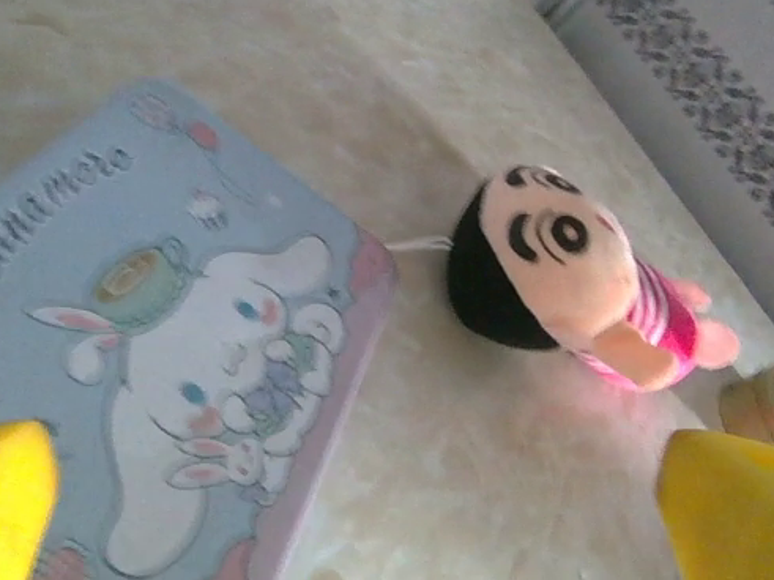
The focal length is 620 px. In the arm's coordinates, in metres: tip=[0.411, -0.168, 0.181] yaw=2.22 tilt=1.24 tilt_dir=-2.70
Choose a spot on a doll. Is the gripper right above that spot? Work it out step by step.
Doll: at (544, 275)
Spot straight below the gripper: (160, 574)
Error right in the picture: about 0.160 m
Error up in the picture: about 0.153 m
Picture right, in the arm's axes = (cos(yaw), sin(yaw)) = (cos(2.22), sin(2.22)) = (-0.605, 0.797)
Picture up, in the arm's axes = (-sin(yaw), cos(yaw)) = (-0.797, -0.605)
Move = error right * picture right + error up * picture up = 0.160 * (-0.605, 0.797) + 0.153 * (-0.797, -0.605) = (-0.219, 0.035) m
New position = tip + move = (0.411, -0.168) + (-0.219, 0.035) = (0.192, -0.133) m
Distance to move = sqrt((-0.219)^2 + 0.035^2) = 0.222 m
Lined up (within 0.02 m)? 0.222 >= 0.02, so no
